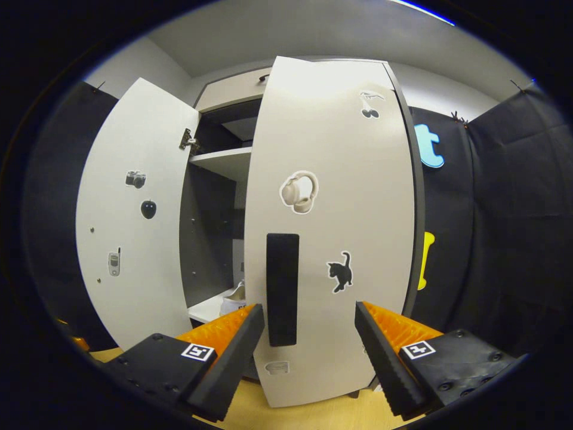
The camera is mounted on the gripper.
* **straight-line distance the surface at x=403, y=300 to the surface at x=227, y=242 (mm):** 545
* **more distant of the surface at x=403, y=300 / the surface at x=227, y=242:** surface at x=227, y=242
* **point-to-point distance the surface at x=347, y=140–the surface at x=366, y=101 (mm):** 122
* **sensor-to-surface at x=375, y=138 distance (mm):** 271
* **the surface at x=204, y=256 / the surface at x=411, y=232 distance (mm):** 510
* **camera-to-surface at x=204, y=256 distance (mm):** 499
